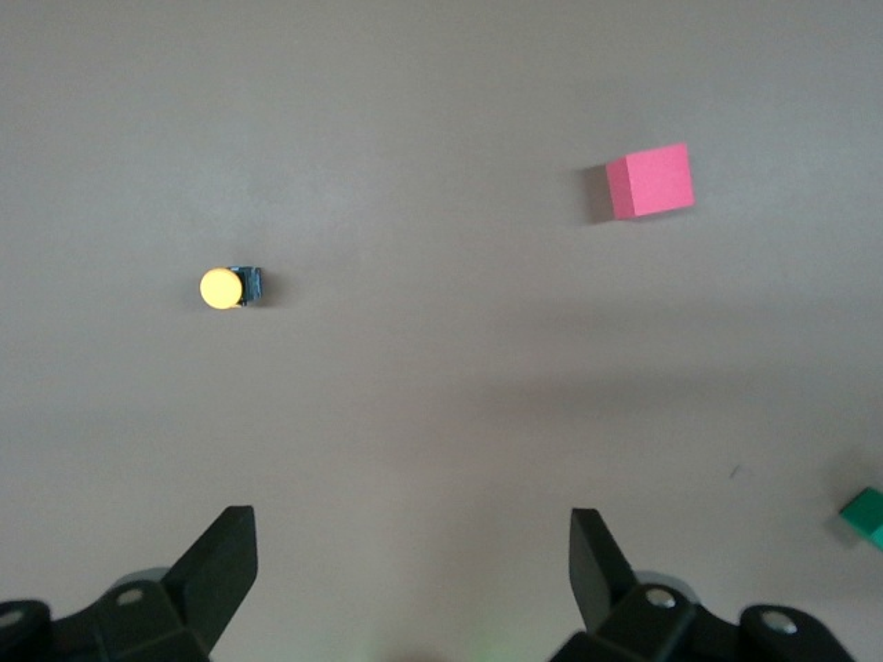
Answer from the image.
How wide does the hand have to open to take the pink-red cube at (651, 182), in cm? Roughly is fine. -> 8 cm
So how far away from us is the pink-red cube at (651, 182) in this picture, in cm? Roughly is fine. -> 51 cm
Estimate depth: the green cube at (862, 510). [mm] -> 622 mm
